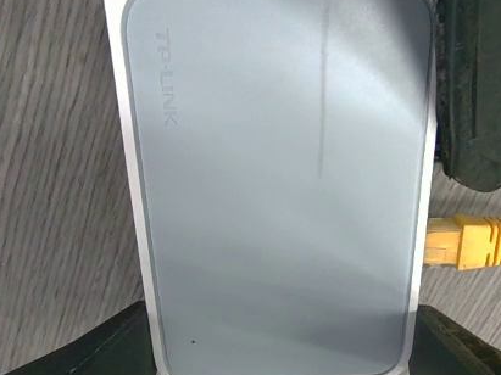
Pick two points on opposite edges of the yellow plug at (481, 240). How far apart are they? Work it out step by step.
Actual span ≈ 1.3 cm
Edges: (480, 267), (483, 217)
Apparent span = sqrt((483 - 480)^2 + (267 - 217)^2) = 50 px
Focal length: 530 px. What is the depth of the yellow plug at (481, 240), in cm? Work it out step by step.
Depth = focal length * actual span / apparent span = 530 * 1.3 / 50 = 13.8 cm
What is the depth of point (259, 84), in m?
0.11
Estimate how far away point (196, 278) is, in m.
0.13
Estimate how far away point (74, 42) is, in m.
0.12
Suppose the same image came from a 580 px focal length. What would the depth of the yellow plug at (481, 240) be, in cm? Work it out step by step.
Depth = focal length * actual span / apparent span = 580 * 1.3 / 50 = 15.1 cm
